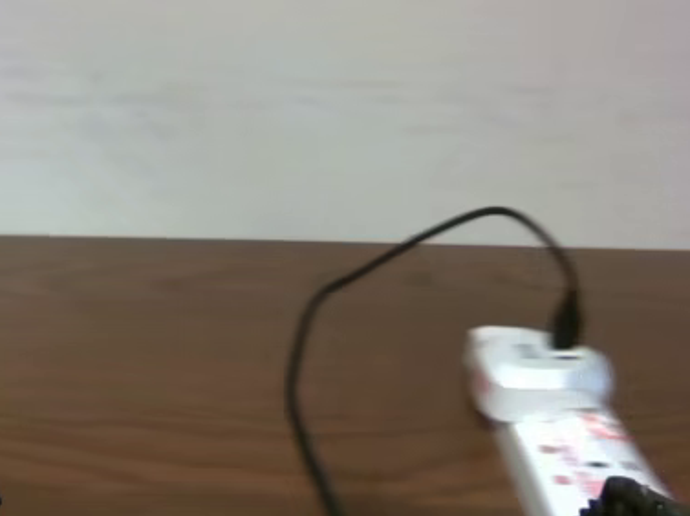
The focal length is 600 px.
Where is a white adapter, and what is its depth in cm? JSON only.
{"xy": [542, 387], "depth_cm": 32.5}
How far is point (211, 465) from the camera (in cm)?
34.2
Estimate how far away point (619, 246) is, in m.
0.600
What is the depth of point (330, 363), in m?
0.426
